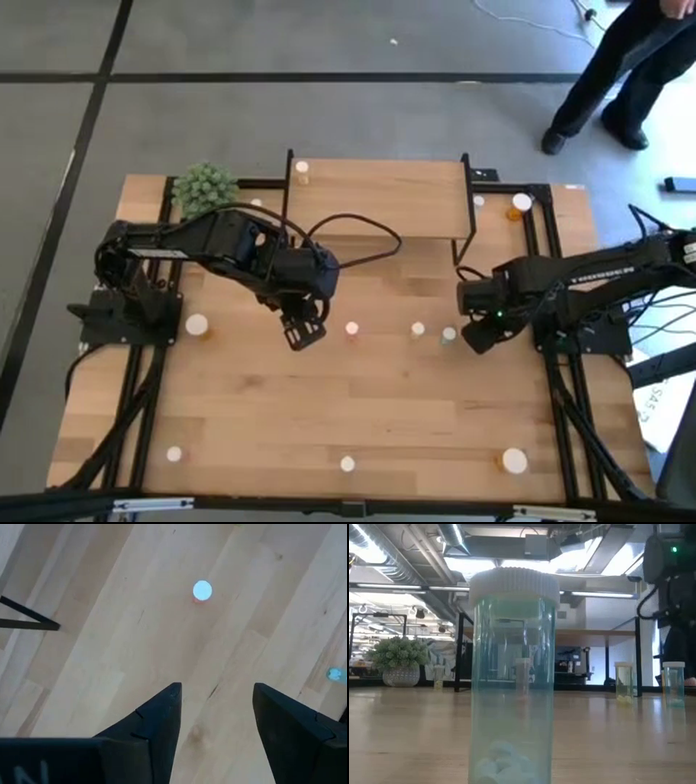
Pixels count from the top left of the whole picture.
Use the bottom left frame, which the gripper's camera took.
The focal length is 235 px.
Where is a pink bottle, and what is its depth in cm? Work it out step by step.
Position in the image: (202, 592)
Edge pixels: (202, 580), (202, 601)
Apparent size = 601 - 580 = 21 px
True size: about 3.0 cm
Distance = focal length * true size / apparent size = 235 * 3.0 / 21 = 33.6 cm
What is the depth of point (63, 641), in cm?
37.9
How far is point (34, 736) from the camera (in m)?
0.39
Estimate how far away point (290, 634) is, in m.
0.41
